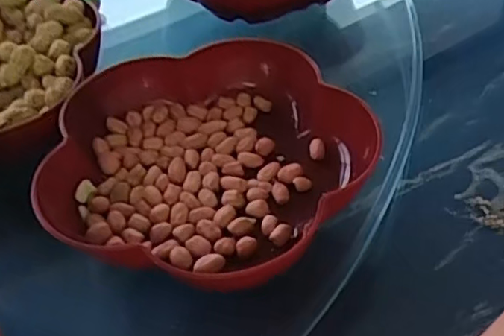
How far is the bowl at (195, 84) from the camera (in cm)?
34.1
